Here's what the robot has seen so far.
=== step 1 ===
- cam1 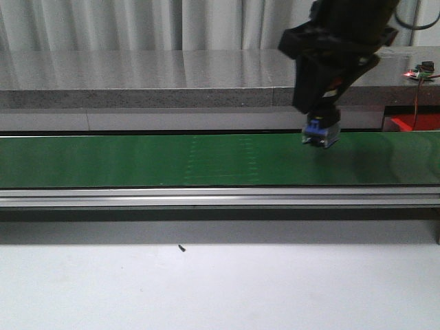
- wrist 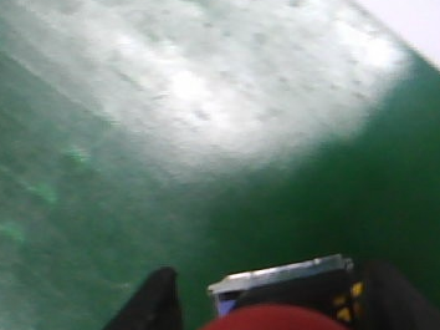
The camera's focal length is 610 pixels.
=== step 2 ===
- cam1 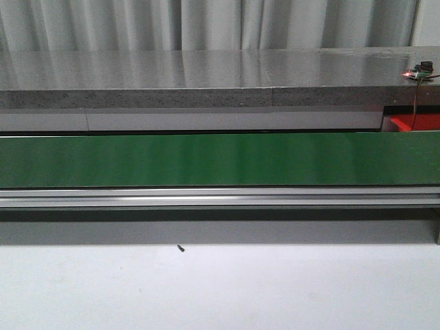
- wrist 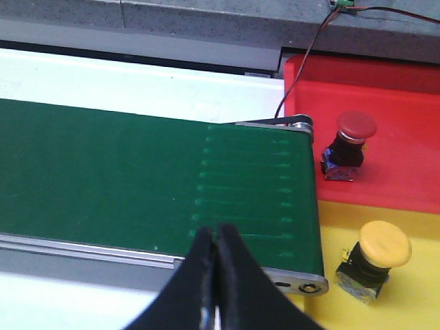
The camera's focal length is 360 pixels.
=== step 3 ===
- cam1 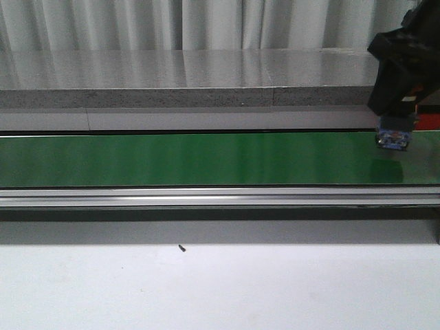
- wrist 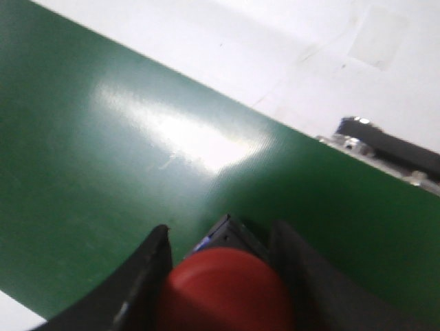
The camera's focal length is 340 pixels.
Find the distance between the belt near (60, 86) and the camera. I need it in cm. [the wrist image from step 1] 19.2 centimeters
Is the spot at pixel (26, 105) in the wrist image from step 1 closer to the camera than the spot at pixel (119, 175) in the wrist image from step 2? Yep
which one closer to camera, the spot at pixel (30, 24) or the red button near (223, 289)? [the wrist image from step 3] The red button near (223, 289)
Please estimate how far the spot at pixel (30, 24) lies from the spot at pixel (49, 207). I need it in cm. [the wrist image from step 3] 10.5 centimeters
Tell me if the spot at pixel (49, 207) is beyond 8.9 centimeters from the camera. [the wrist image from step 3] Yep
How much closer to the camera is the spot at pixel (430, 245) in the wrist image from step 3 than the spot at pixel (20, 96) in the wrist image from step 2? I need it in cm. 31.4 centimeters
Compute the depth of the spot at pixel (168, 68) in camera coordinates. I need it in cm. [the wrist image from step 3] 18.6 centimeters
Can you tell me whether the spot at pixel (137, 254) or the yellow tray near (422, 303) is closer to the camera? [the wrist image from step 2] The spot at pixel (137, 254)
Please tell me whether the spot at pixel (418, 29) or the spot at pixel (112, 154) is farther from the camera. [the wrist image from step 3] The spot at pixel (418, 29)
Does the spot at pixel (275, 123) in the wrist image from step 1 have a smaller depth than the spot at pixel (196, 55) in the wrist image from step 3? Yep
